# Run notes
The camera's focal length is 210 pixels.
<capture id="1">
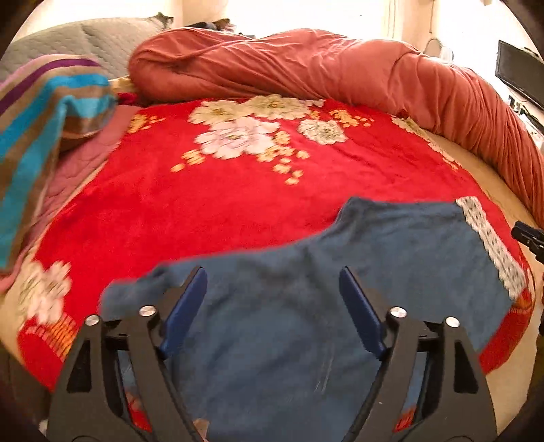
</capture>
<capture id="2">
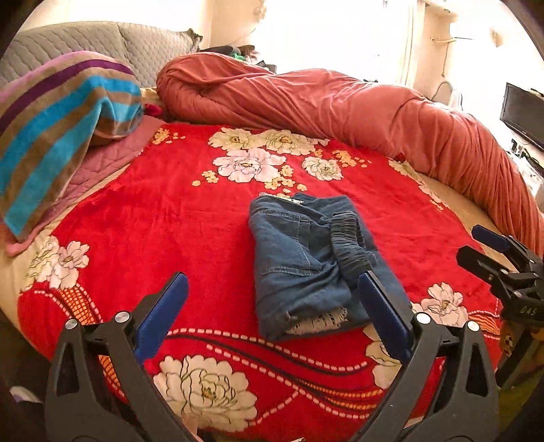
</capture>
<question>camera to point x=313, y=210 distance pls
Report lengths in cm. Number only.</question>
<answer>28.8</answer>
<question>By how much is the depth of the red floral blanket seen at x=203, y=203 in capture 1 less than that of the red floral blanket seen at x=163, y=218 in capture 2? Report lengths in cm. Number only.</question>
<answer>4.6</answer>
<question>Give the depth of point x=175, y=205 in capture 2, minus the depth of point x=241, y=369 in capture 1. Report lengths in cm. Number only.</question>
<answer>21.5</answer>
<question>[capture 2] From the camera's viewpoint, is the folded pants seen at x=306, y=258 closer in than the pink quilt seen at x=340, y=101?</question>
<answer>Yes</answer>
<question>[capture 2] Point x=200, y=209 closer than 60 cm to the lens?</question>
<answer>Yes</answer>
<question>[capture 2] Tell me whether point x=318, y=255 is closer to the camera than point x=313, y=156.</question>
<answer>Yes</answer>
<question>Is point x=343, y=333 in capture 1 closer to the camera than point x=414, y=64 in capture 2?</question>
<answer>Yes</answer>
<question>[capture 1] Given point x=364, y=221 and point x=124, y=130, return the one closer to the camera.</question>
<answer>point x=364, y=221</answer>
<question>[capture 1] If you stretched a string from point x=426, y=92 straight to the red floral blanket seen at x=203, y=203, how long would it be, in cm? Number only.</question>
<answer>75.4</answer>
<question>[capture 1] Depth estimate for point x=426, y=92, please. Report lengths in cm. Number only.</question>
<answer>46.1</answer>
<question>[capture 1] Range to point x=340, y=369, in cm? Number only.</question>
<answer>12.2</answer>
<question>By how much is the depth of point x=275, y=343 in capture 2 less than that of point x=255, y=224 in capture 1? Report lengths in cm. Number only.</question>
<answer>5.5</answer>
